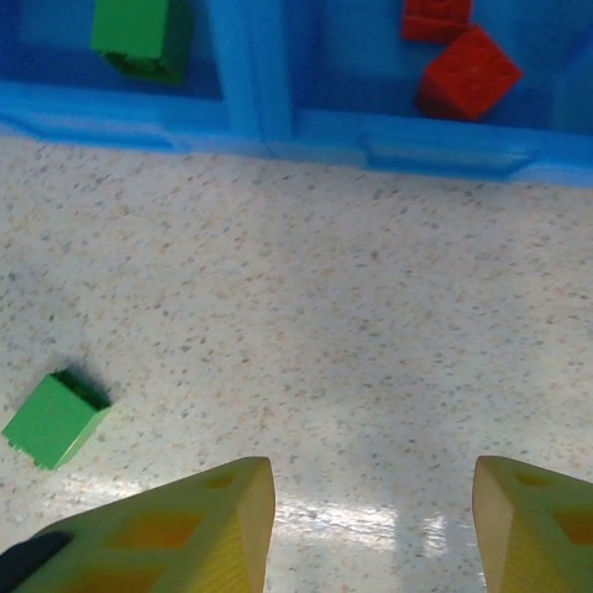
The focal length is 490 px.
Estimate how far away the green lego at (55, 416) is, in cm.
23.8
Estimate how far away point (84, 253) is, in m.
0.251
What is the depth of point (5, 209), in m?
0.249
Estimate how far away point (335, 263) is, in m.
0.254
